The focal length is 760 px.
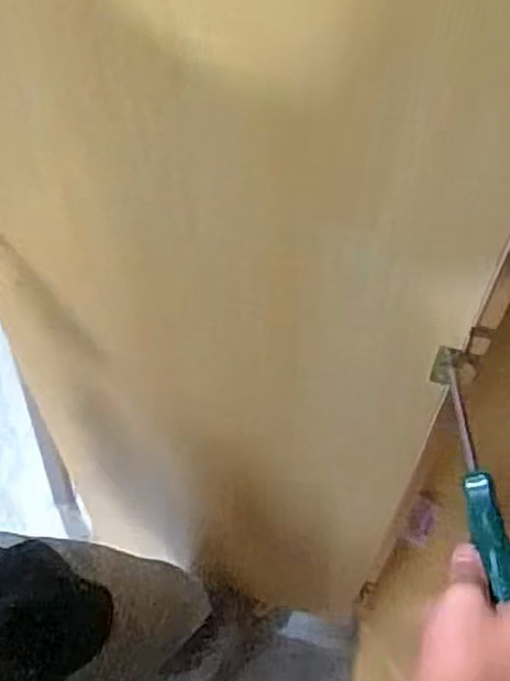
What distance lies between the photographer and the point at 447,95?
398 mm

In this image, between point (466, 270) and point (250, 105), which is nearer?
point (250, 105)

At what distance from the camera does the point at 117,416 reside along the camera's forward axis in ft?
2.587

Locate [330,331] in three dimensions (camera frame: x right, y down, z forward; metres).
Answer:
(0.058, -0.007, 0.590)

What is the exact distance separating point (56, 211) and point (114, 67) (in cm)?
14.2

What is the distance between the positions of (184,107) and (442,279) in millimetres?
197

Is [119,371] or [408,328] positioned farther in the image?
[119,371]

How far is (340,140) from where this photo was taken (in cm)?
43.8

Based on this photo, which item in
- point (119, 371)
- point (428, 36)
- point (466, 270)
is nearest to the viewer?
point (428, 36)

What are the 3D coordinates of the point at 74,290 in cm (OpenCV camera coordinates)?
(-14.9, -4.1, 63.8)

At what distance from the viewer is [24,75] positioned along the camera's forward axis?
486 mm

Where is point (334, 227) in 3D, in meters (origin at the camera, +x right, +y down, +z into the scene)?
(0.052, -0.074, 0.500)

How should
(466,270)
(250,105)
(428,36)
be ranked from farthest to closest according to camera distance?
(466,270), (250,105), (428,36)

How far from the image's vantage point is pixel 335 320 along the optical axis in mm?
575

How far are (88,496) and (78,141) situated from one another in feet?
1.733

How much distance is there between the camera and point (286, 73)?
1.344ft

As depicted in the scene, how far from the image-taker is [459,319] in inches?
20.62

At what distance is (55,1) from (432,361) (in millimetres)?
345

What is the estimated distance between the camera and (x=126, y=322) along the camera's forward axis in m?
0.657

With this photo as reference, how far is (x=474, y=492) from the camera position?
1.562 feet

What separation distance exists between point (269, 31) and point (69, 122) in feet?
0.547

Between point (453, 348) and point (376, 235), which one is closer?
point (376, 235)

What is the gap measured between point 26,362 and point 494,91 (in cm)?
51.7
